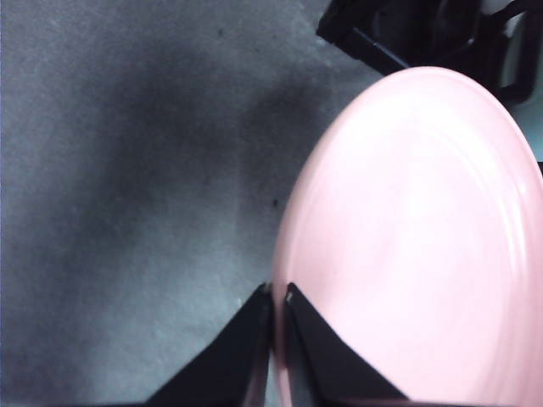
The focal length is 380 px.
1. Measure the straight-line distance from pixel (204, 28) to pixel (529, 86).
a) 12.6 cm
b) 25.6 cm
b)
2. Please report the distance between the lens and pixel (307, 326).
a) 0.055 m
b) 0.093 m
b)
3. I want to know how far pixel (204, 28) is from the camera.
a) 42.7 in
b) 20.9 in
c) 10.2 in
c)
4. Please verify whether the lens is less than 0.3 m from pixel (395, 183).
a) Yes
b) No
a)
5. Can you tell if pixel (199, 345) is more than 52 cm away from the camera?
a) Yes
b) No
b)
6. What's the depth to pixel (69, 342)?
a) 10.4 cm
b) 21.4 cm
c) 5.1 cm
b)
